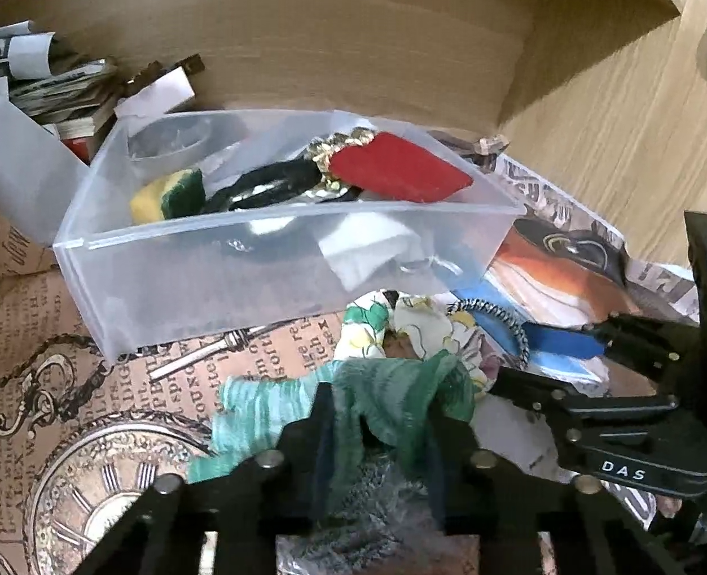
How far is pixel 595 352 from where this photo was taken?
0.564ft

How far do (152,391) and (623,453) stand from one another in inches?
8.35

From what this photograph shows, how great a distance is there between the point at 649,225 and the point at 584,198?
0.318 feet

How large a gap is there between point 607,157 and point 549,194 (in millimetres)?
107

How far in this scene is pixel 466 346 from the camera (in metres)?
0.173

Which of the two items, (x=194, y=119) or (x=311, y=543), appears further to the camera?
(x=194, y=119)

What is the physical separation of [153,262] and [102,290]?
2.8 centimetres

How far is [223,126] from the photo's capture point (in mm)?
235

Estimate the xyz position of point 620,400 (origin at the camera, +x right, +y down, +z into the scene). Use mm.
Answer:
(121, 50, 117)

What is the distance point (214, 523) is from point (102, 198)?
6.26 inches

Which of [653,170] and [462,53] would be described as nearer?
[653,170]

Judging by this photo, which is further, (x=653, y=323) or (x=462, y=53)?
(x=462, y=53)

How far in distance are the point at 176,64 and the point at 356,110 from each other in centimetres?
22.8

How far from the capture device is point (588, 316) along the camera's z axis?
23.3 centimetres

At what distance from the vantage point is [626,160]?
286 millimetres

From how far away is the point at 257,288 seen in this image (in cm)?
16.3

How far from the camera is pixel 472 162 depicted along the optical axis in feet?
1.625

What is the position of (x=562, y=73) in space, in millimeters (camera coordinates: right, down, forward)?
(270, -292, 333)

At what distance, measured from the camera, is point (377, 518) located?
0.107 m

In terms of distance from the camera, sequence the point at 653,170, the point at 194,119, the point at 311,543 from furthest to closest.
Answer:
the point at 653,170 > the point at 194,119 > the point at 311,543

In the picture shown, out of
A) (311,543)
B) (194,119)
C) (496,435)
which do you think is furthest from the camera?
(194,119)

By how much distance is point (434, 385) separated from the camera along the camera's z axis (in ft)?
0.359

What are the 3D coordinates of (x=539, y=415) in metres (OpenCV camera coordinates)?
(0.106, 0.073, 0.168)
